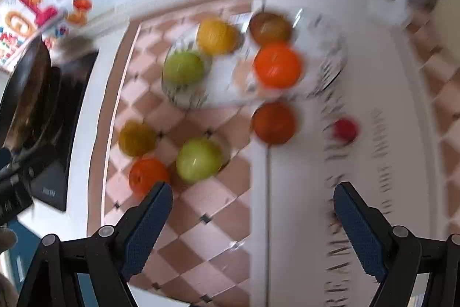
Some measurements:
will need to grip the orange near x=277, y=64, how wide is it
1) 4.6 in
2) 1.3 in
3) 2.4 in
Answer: 3
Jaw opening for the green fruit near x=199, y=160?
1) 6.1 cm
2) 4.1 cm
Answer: 1
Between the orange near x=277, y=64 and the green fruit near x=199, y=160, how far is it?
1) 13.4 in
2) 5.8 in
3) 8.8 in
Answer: 2
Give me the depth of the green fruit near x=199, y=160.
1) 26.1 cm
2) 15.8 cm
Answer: 1
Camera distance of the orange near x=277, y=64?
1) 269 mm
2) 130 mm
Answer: 1
